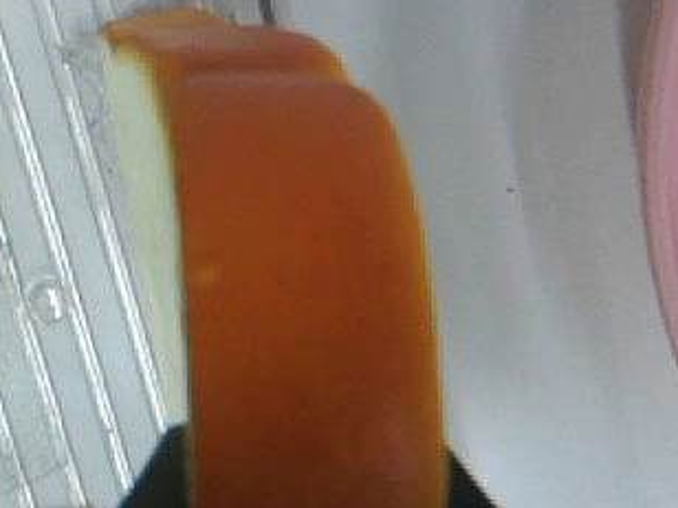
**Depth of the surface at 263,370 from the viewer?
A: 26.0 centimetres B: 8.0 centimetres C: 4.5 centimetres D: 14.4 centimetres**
B

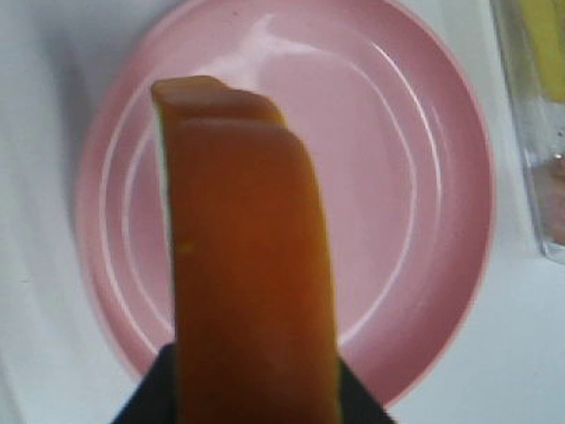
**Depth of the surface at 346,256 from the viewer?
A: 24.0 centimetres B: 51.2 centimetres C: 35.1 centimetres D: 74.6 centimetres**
C

